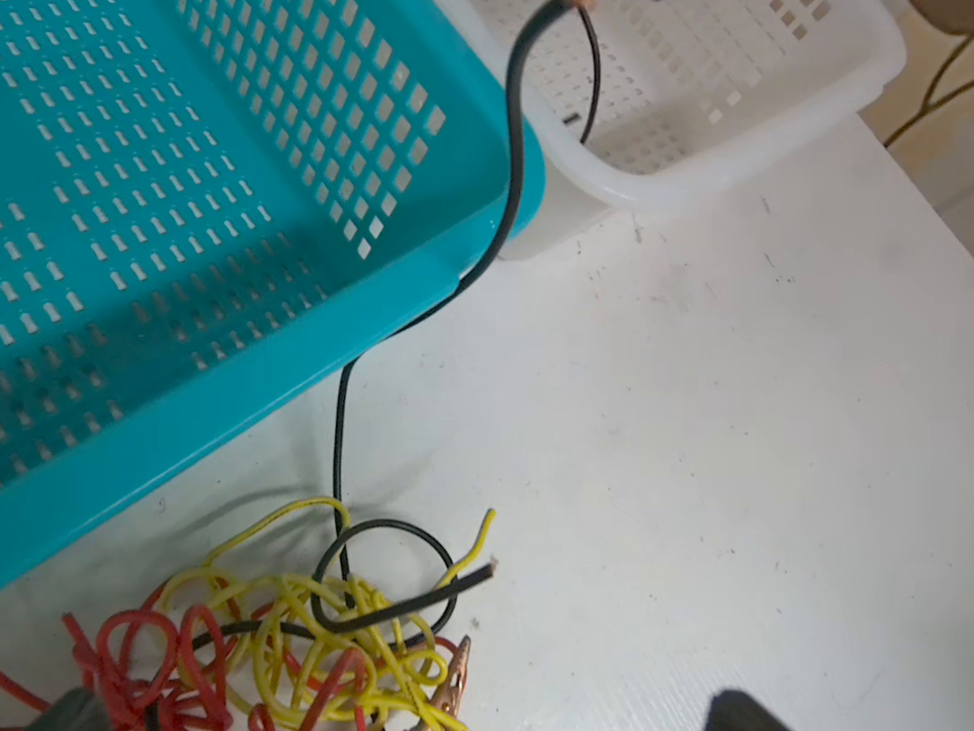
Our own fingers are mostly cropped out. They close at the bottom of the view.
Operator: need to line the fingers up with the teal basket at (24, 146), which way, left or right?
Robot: Left
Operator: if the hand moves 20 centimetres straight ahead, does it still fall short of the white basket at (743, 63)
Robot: Yes
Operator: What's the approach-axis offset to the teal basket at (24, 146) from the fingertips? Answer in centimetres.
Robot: Approximately 21.6 centimetres
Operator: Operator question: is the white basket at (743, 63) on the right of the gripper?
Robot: Yes
